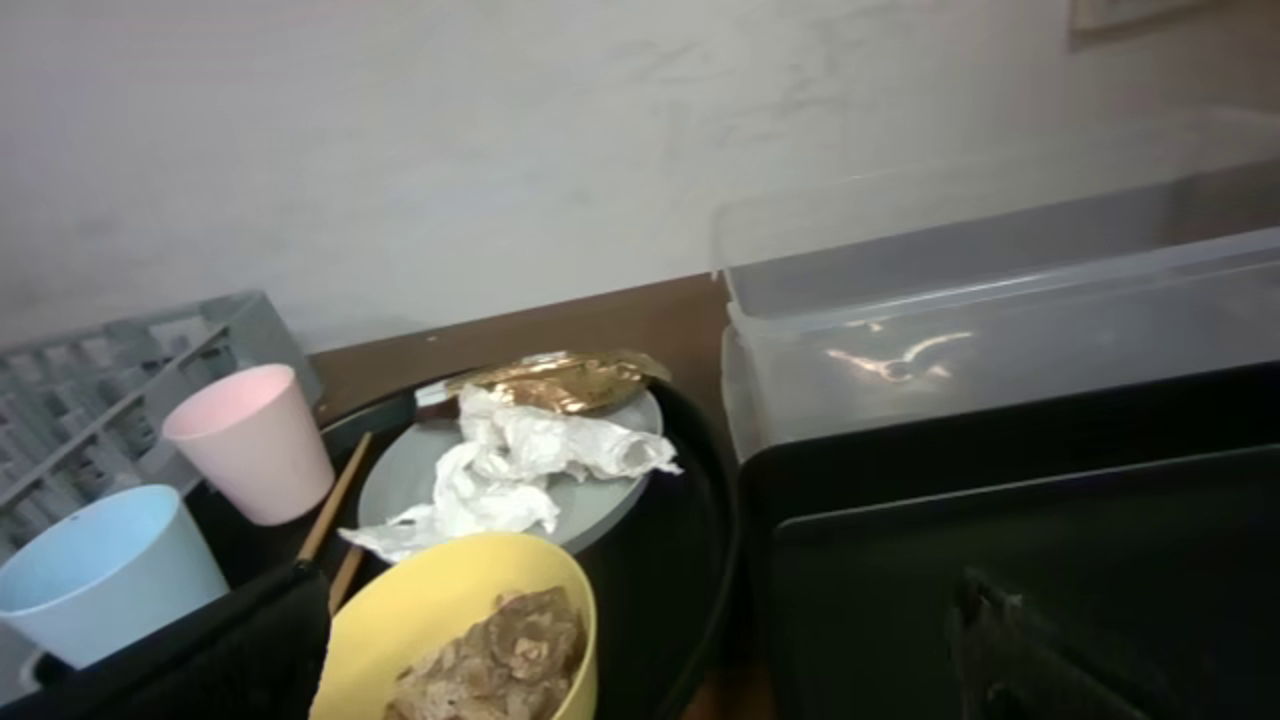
Query: Output the position of the cup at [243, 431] relative to the camera: x, y, z in inches, axes x right, y down, z forward.
Result: (-9.0, 1.7, 14.8)
